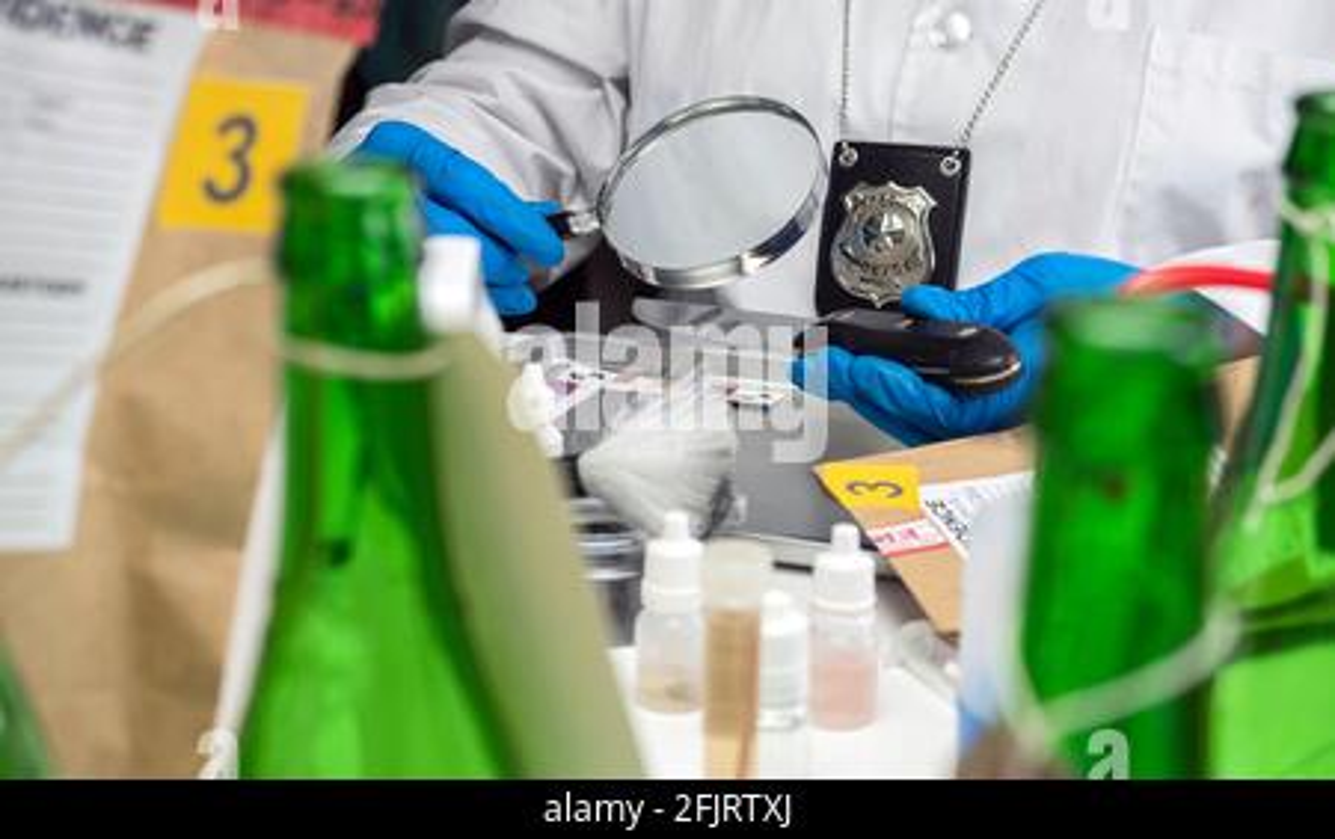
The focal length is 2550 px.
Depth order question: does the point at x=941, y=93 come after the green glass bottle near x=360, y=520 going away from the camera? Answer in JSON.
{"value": true}
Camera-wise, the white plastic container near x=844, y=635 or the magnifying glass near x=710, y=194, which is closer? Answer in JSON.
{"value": "white plastic container"}
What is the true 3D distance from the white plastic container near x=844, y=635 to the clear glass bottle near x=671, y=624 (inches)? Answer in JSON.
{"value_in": 2.3}
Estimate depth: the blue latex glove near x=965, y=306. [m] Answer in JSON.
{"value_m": 1.168}
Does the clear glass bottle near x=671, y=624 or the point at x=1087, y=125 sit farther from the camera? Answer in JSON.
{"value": "point at x=1087, y=125"}
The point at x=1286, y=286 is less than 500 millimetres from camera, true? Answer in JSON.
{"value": false}
